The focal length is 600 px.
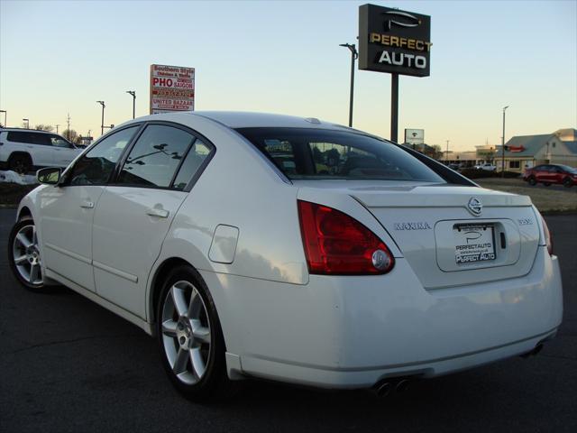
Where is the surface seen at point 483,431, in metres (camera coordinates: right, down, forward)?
(0.95, 1.04, 2.91)

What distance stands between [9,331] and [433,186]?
10.4 ft

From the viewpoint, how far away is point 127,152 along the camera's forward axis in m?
4.06

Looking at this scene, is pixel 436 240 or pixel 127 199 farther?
pixel 127 199

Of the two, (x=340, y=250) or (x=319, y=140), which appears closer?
(x=340, y=250)

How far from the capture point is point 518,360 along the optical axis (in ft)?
13.1

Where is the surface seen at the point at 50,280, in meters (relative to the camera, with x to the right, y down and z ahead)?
(-2.03, 0.55, 5.13)

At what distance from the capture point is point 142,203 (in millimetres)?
3551

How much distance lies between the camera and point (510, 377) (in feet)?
12.1

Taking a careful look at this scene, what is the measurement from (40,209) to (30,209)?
33cm

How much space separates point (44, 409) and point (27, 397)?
20 cm

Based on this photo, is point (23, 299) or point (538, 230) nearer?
point (538, 230)

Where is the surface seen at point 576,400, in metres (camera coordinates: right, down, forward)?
(1.58, 1.01, 3.30)

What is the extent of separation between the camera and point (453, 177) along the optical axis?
12.2ft

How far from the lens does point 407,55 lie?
68.0ft

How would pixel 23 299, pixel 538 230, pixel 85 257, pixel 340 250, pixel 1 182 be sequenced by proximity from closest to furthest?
pixel 340 250 → pixel 538 230 → pixel 85 257 → pixel 23 299 → pixel 1 182

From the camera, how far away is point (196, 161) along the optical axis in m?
3.38

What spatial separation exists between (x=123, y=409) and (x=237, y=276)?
0.98m

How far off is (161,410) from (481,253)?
1777 millimetres

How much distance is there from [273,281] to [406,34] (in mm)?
19615

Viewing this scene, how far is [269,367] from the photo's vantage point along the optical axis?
2.65 m

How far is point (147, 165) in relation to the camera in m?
3.79

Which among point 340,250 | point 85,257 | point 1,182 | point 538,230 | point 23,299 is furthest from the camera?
point 1,182
